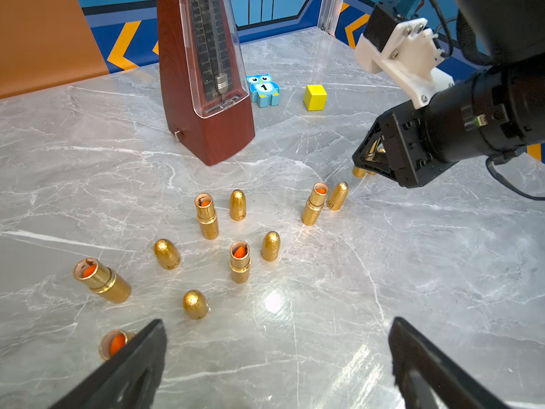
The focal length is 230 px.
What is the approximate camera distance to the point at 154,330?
8.8 cm

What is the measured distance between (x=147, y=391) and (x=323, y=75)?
1.757ft

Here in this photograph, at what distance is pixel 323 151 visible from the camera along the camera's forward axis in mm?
353

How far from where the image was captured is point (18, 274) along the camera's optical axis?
8.75 inches

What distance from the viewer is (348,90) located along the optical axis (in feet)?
1.507

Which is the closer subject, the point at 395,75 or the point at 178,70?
the point at 395,75

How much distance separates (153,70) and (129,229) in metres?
0.317

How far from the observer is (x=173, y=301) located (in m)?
0.222

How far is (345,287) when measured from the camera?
9.59 inches

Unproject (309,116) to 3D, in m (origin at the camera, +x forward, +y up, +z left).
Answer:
(0.398, 0.145, -0.065)

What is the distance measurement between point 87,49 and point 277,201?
1.373 feet

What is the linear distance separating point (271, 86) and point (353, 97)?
0.167m

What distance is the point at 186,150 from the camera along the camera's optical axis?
328 millimetres

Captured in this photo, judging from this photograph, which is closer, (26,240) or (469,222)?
(26,240)

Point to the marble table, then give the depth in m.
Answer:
(454, 283), 0.258 m

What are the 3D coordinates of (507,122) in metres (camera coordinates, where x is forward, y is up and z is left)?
(0.146, 0.051, -0.156)

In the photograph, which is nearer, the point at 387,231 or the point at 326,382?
the point at 326,382

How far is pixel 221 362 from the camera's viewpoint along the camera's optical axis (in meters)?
0.200
